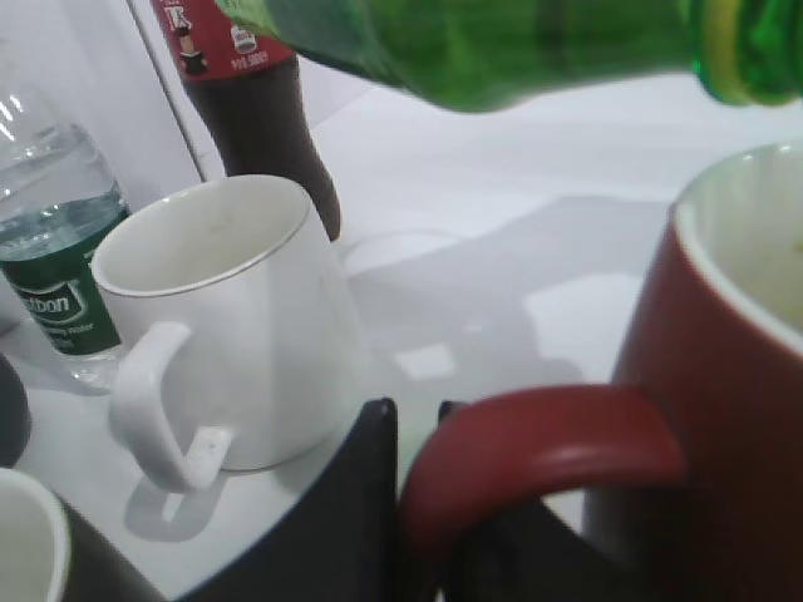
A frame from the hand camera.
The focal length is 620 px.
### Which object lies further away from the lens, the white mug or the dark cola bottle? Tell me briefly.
The dark cola bottle, I'd say.

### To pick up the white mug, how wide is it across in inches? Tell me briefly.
Around 3.3in across.

